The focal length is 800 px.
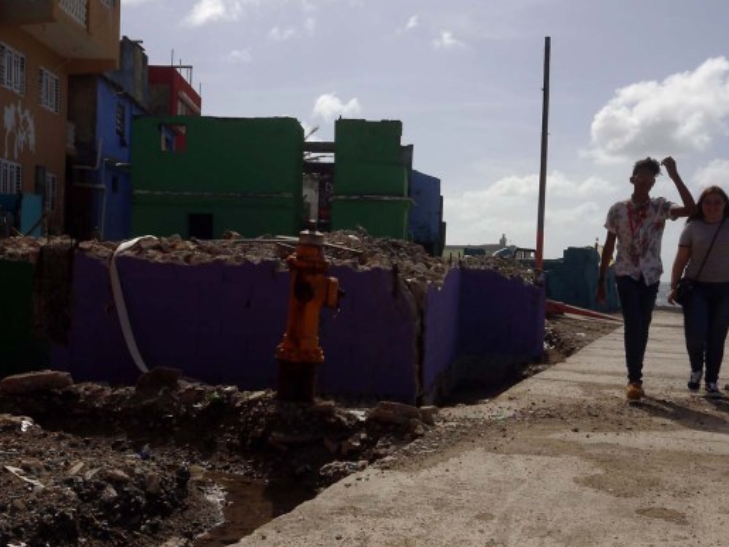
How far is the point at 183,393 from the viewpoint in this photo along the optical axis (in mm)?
5186

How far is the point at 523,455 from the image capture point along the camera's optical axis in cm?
383

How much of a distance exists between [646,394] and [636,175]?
5.20ft

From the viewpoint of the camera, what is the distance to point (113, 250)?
6383 mm

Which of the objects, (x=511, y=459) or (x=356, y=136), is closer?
(x=511, y=459)

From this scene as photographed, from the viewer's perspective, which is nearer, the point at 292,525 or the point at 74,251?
the point at 292,525

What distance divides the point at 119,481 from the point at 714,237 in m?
4.27

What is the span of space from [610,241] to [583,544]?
11.1 feet

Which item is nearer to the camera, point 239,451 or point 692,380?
point 239,451

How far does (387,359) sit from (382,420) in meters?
1.42

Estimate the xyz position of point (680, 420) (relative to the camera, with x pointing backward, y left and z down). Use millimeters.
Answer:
(-4754, -1909, 886)

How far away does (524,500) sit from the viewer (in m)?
3.11

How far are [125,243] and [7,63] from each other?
14.2 metres

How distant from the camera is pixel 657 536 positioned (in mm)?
2711

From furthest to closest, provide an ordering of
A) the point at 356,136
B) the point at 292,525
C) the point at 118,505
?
1. the point at 356,136
2. the point at 118,505
3. the point at 292,525

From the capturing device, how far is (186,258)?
6.19m

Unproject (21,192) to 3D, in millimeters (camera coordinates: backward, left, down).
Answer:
(-18914, 7986, -1898)

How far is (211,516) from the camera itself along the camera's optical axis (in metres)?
3.78

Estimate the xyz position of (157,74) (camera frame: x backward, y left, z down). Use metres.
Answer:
(-30.46, 7.79, -7.51)

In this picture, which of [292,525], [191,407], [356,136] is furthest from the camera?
[356,136]

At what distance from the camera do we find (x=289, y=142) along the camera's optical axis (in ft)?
75.2

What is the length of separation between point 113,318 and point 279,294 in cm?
134

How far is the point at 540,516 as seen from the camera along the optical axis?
2.92 m
